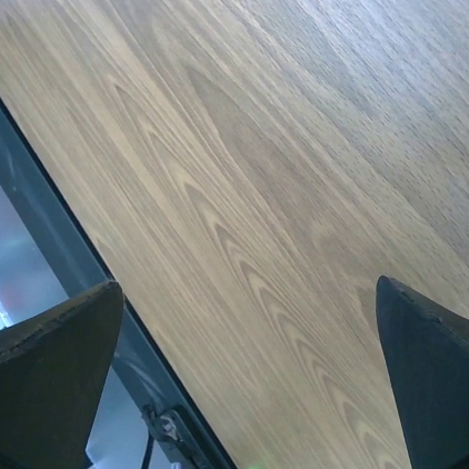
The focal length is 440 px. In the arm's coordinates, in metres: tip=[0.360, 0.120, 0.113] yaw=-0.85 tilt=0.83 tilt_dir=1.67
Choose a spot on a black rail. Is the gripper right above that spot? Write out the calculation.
Black rail: pixel (72, 262)
Spot straight below the gripper: (371, 215)
Offset right in the image ≈ -0.364 m
Offset up in the image ≈ -0.154 m
Image right, in the arm's axes = (cos(yaw), sin(yaw)) = (cos(-0.85), sin(-0.85)) = (0.660, -0.751)
Image up, in the arm's axes = (-sin(yaw), cos(yaw)) = (0.751, 0.660)
Move = offset right × image right + offset up × image up = -0.364 × (0.660, -0.751) + (-0.154) × (0.751, 0.660) = (-0.356, 0.172) m
Target = tip + move = (0.360, 0.120) + (-0.356, 0.172) = (0.004, 0.292) m
Length of the move = √((-0.356)² + 0.172²) = 0.395 m
Lined up (within 0.02 m)? 0.395 ≥ 0.02, so no
